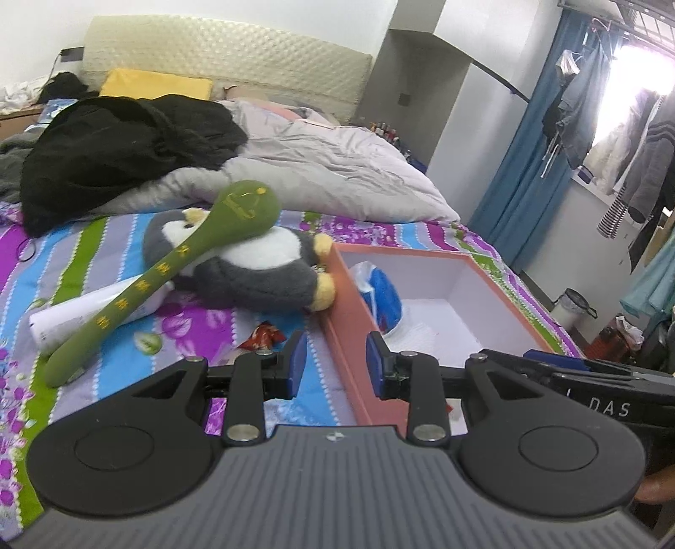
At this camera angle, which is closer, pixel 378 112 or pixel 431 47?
pixel 431 47

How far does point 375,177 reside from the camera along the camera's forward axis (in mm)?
1002

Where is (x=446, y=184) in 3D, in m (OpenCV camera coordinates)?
(0.787, -0.581, 2.132)

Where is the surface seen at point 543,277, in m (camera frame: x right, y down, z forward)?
(1.627, 0.095, 2.103)

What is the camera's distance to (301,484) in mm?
45

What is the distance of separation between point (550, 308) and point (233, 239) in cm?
230.6

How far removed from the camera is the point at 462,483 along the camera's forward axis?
43 mm

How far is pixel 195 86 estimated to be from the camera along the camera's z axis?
1.395 metres

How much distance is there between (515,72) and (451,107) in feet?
2.077

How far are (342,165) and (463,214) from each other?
5.655 feet

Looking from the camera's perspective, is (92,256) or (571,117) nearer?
(92,256)

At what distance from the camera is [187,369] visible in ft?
0.282

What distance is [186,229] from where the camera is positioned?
1.420 ft

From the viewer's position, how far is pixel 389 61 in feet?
5.973

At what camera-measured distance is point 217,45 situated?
4.551 feet

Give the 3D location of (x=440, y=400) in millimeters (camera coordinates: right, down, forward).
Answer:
(27, 35, 73)

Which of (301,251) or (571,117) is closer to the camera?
(301,251)

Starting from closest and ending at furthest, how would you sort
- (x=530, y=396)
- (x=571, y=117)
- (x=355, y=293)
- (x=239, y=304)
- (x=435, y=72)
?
(x=530, y=396) → (x=355, y=293) → (x=239, y=304) → (x=571, y=117) → (x=435, y=72)

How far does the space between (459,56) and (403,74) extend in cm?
45.7

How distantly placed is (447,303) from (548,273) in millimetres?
1991

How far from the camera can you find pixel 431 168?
199.5 centimetres

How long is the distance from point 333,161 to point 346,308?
72.7cm

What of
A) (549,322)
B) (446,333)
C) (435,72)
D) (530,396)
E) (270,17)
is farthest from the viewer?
(435,72)
